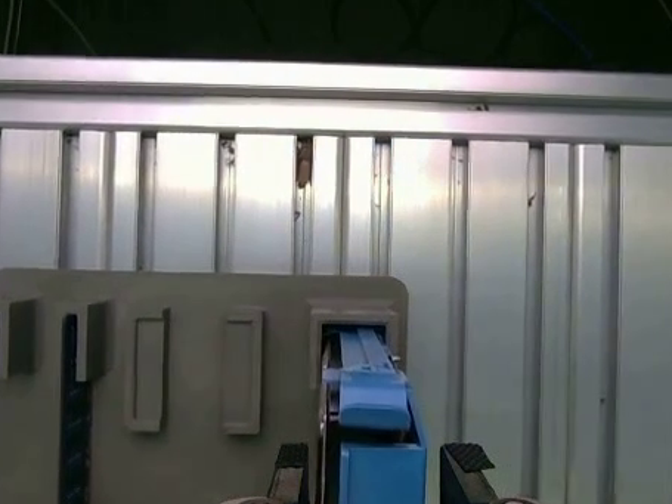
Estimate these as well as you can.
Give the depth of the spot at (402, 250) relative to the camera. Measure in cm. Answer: 30.0 cm from the camera.
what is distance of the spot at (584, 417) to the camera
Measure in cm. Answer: It's 30.1 cm away.
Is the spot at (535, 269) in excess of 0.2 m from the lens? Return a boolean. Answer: true
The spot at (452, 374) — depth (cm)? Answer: That's 30.1 cm.
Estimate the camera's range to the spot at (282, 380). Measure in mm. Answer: About 289 mm from the camera.
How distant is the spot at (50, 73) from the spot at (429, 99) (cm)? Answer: 19.4 cm
